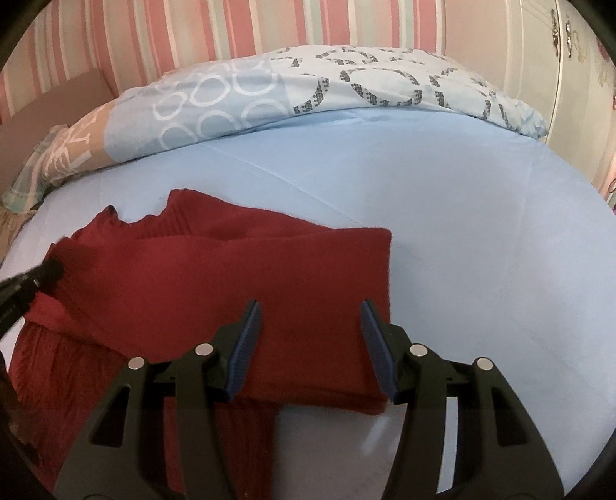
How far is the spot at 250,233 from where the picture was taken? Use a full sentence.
The z-distance from the camera to the spot at 250,233 is 21.2 cm.
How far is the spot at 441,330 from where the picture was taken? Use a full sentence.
The z-distance from the camera to the spot at 441,330 is 14.3 cm.
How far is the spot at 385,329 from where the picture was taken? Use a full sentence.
The z-distance from the camera to the spot at 385,329 is 9.4 cm.
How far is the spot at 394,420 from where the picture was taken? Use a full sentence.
The z-distance from the camera to the spot at 394,420 is 10.7 cm.
